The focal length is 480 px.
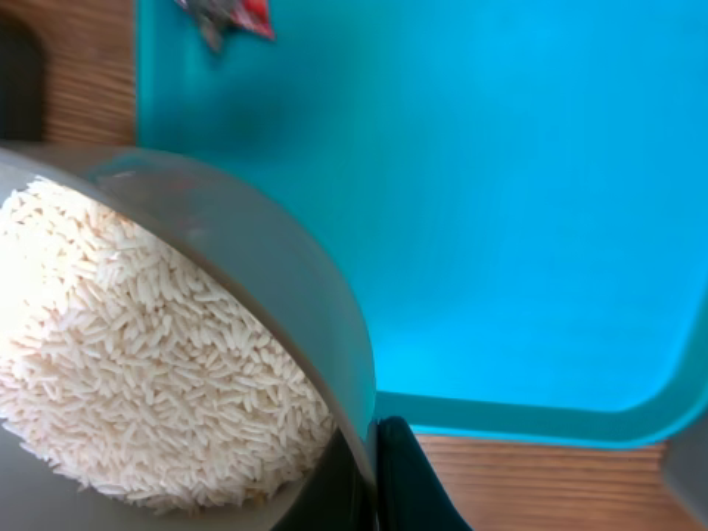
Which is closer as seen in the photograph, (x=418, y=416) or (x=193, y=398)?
(x=193, y=398)

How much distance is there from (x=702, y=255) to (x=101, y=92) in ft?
1.01

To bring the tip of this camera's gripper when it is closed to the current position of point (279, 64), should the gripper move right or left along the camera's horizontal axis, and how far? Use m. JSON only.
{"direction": "left", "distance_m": 0.036}

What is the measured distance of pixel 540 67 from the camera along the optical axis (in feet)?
0.70

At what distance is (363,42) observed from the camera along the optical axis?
21.2cm

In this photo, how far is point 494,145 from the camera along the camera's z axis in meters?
0.23

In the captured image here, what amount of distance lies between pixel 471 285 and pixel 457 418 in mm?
76

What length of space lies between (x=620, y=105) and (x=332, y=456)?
0.727 feet

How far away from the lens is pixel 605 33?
0.21 m

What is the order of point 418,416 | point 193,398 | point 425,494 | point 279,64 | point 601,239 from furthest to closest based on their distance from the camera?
point 418,416, point 601,239, point 279,64, point 193,398, point 425,494

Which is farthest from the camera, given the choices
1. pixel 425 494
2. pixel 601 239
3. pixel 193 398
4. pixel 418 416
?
pixel 418 416

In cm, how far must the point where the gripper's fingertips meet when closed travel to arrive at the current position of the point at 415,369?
17.2

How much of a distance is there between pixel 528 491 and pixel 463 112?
232 millimetres

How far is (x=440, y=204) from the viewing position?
234mm

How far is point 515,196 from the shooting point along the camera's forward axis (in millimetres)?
233

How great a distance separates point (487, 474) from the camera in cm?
28.8

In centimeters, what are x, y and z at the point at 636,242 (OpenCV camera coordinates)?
(14.6, -1.2, 24.0)

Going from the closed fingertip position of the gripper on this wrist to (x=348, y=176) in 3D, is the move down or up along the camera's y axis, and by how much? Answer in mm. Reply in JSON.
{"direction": "up", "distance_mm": 77}

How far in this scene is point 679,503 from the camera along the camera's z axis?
0.28 meters

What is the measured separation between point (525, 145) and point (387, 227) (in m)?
0.08

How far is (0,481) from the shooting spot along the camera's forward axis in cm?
12.3

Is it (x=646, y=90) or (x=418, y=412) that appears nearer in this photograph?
(x=646, y=90)

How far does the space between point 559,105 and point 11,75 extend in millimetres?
245

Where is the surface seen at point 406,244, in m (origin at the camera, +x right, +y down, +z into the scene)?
(0.027, -0.011, 0.240)

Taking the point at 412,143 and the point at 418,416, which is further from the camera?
the point at 418,416

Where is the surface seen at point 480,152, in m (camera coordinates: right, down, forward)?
(0.060, -0.054, 0.226)

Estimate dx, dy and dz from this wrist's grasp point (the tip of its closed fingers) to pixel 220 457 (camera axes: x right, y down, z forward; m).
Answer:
(-0.035, 0.013, 0.022)
